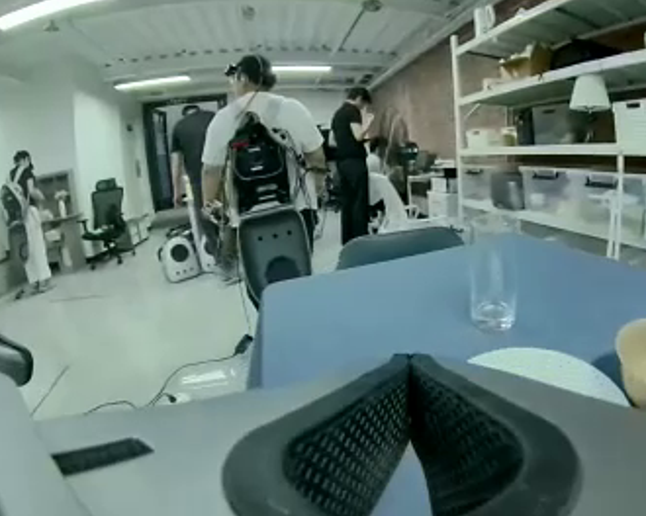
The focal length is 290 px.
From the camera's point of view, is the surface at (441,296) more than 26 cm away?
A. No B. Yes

B

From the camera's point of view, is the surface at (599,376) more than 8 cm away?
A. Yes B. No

A

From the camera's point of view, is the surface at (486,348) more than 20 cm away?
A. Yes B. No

A

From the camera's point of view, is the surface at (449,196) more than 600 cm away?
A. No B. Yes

A

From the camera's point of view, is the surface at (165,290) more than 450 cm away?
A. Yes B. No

B

